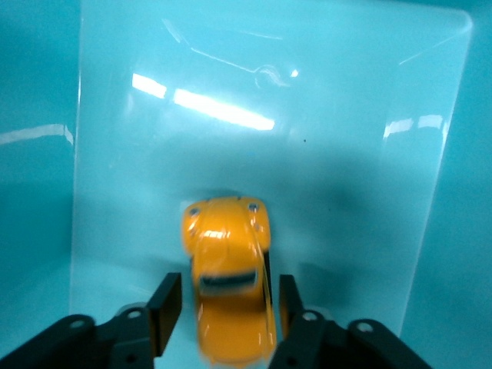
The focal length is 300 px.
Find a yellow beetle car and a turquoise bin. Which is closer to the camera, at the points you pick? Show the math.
Yellow beetle car: pixel (226, 230), depth ≈ 14.9 cm
Turquoise bin: pixel (342, 111), depth ≈ 17.5 cm
Compare the depths: 14.9 < 17.5
Closer to the camera: yellow beetle car
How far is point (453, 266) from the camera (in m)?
0.16
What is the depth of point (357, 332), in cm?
10.5
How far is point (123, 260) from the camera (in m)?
0.19
